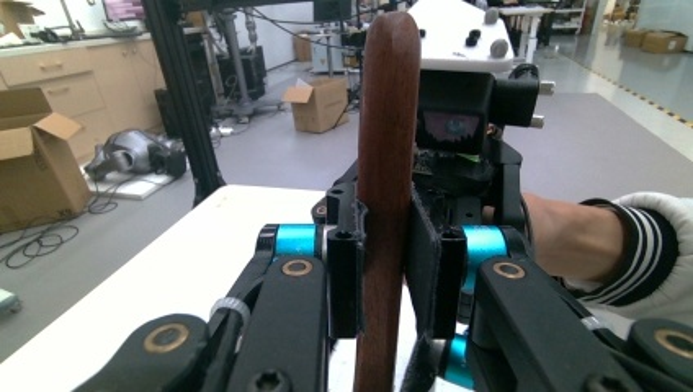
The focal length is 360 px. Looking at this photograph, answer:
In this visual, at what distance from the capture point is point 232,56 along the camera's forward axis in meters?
3.508

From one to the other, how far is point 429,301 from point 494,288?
20 millimetres

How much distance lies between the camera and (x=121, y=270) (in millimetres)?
510

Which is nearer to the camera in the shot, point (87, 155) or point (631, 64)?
point (87, 155)

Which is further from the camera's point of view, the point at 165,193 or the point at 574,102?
the point at 574,102

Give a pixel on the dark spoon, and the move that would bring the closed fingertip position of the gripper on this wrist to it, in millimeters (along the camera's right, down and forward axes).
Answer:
[388, 164], offset (1, -15, -26)

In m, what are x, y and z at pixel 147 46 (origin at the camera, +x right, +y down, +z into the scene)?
(-1.679, -1.258, 2.973)

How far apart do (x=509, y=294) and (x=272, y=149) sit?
270.5 cm

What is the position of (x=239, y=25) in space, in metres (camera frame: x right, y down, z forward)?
(-1.117, -1.772, 3.674)

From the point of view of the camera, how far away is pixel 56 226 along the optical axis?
187.5cm

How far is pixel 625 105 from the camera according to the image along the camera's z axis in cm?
312.1

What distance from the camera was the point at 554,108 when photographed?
3.165 m

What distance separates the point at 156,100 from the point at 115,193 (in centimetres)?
130.4

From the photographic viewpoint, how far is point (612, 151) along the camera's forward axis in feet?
7.540

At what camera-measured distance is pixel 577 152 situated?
231.3cm

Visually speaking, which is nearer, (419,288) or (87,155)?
(419,288)

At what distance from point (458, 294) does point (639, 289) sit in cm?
22.6

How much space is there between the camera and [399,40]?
80mm
